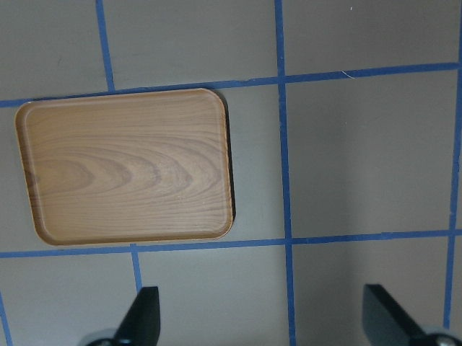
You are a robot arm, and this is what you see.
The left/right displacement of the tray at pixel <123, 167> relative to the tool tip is 18 cm to the left.
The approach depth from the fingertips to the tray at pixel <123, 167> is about 35 cm.
